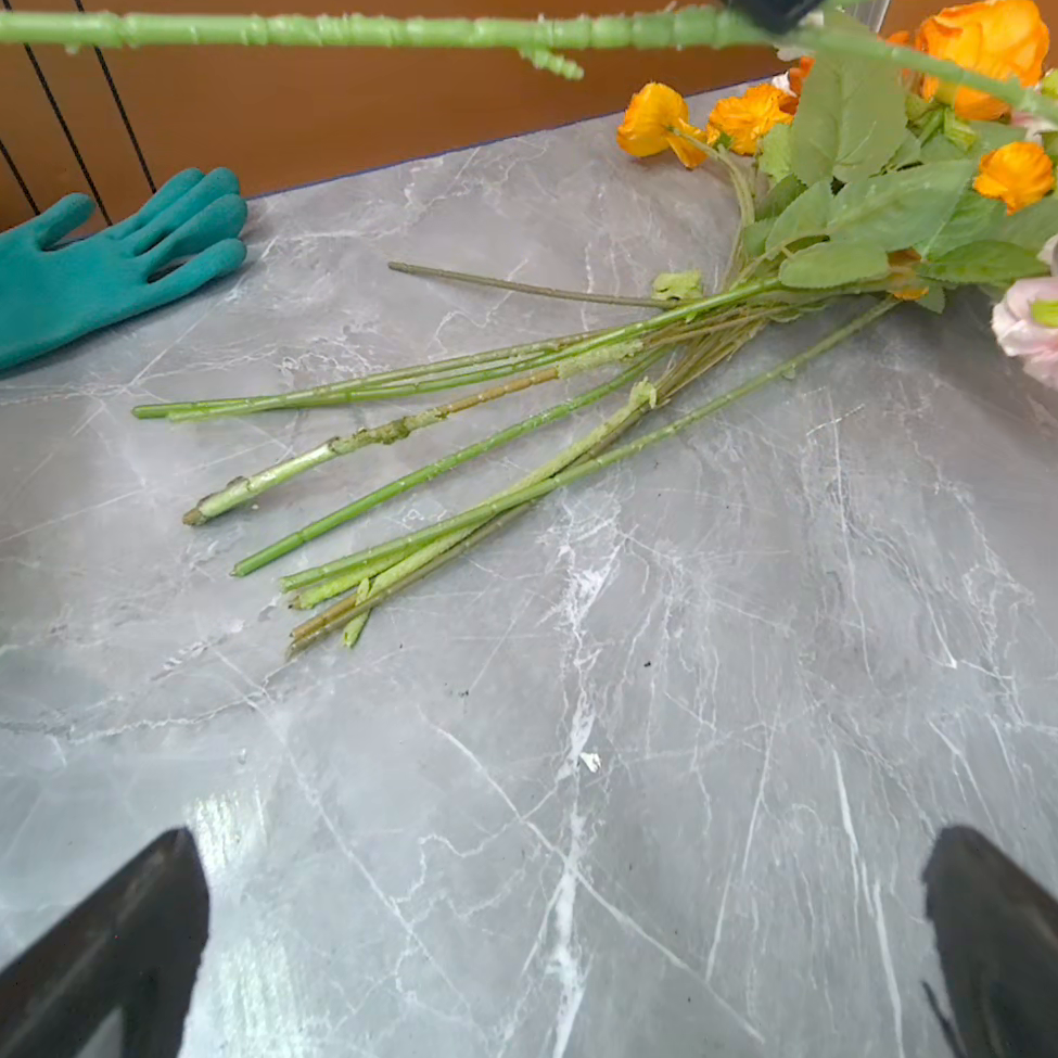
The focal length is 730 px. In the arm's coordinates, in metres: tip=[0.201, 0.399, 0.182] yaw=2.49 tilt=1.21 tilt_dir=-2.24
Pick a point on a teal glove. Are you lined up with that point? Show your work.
Teal glove: pixel (15, 297)
Going straight down, the gripper lands at: (550, 1038)
Offset right in the image ≈ -0.299 m
Offset up in the image ≈ 0.298 m
Image right, in the arm's axes = (cos(yaw), sin(yaw)) = (cos(2.49), sin(2.49)) = (-0.795, 0.606)
Image up, in the arm's axes = (-sin(yaw), cos(yaw)) = (-0.606, -0.795)
Move = offset right × image right + offset up × image up = -0.299 × (-0.795, 0.606) + 0.298 × (-0.606, -0.795) = (0.057, -0.418) m
New position = tip + move = (0.201, 0.399) + (0.057, -0.418) = (0.258, -0.019) m
Distance to move = √(0.057² + (-0.418)²) = 0.422 m
Lined up (within 0.02 m)? 0.422 ≥ 0.02, so no
